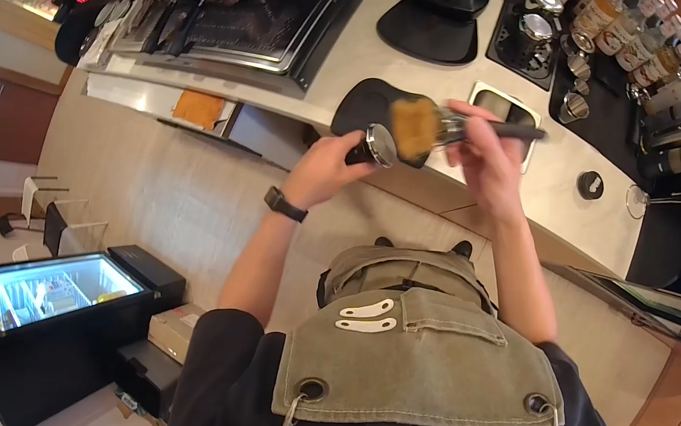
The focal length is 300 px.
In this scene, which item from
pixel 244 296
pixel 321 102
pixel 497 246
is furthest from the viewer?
pixel 321 102

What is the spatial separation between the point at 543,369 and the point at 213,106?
85.8 cm

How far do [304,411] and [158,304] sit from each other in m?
1.52

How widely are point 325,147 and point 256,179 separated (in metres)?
1.25

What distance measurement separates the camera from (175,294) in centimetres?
147.8

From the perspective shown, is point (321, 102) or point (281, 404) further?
point (321, 102)

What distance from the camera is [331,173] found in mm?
392

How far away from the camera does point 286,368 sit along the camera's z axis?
21.5 centimetres

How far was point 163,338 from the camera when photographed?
1.16 meters

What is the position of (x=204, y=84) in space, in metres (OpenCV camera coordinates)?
(-0.356, -0.343, 0.662)

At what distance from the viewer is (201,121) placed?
0.73 metres

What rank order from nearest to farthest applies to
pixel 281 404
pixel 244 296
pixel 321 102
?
1. pixel 281 404
2. pixel 244 296
3. pixel 321 102

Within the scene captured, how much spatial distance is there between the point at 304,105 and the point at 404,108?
403 mm

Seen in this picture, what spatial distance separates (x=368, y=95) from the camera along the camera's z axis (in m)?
0.80

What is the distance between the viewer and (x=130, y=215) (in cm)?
168.2

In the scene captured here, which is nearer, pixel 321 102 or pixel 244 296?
pixel 244 296

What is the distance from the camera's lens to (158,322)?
1.22m

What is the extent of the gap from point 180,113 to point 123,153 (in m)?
1.40

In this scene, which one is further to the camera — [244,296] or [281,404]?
[244,296]

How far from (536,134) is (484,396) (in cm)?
56.4

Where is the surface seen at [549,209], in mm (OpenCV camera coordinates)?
(451, -20, 527)

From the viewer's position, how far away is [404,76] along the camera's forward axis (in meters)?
0.58

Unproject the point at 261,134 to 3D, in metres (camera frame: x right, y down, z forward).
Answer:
(-0.264, -0.265, 0.937)
